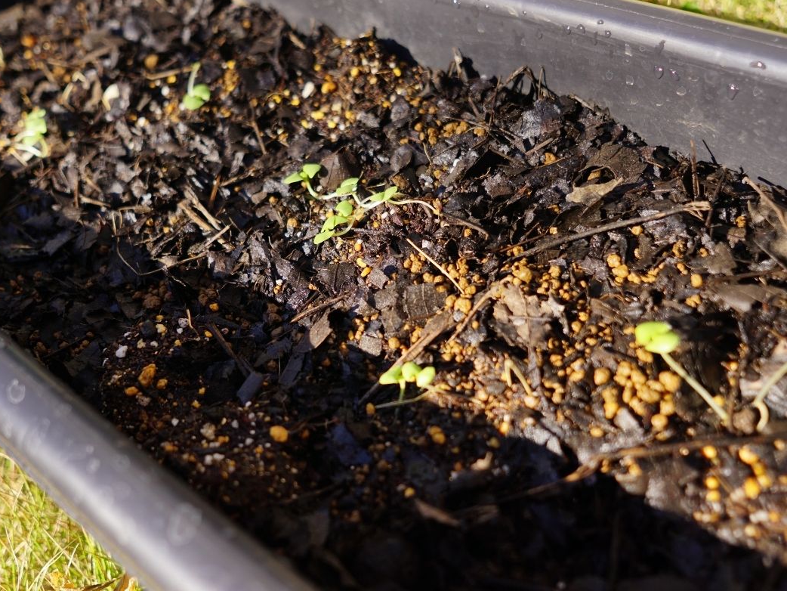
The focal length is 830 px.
distance from camera to the sprout located at <664, 348>: 24 centimetres.
camera depth of the twig located at <615, 226>: 28 centimetres.
real distance the twig located at <615, 226> to the sprout located at <664, 348>: 6 centimetres.
the point at <461, 452> range from camera: 25 centimetres.
the point at <41, 273> depth value: 34 centimetres.
the point at <460, 345> range from camera: 27 centimetres.
